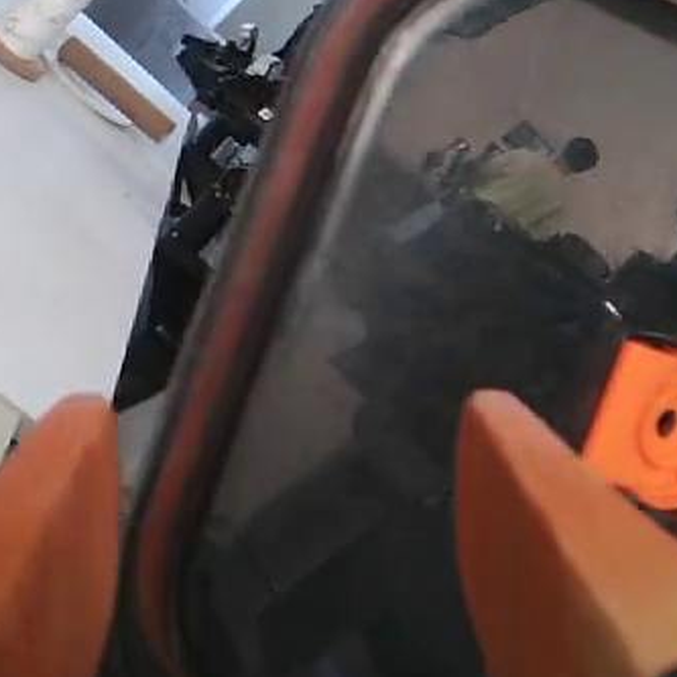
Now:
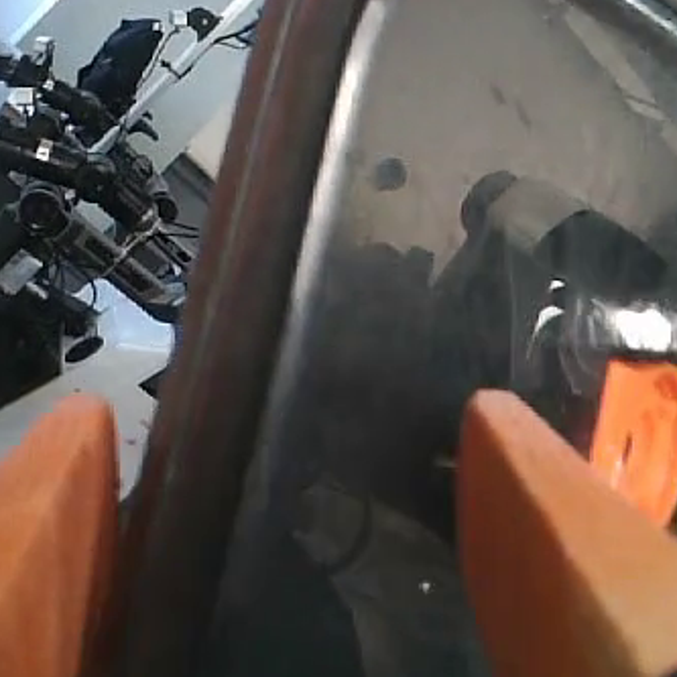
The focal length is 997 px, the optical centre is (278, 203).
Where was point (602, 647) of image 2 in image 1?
on the gripper
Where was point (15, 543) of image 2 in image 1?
on the gripper
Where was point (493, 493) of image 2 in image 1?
on the gripper
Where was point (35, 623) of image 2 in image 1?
on the gripper
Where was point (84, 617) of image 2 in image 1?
on the gripper
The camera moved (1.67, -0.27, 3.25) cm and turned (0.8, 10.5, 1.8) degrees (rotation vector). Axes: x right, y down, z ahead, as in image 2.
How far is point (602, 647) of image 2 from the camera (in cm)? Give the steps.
In image 1: it moves with the camera, so can't triangulate
Depth by eye ≈ 7.5 cm
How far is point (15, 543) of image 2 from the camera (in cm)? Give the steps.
In image 1: it moves with the camera, so can't triangulate
Depth by eye ≈ 8.3 cm
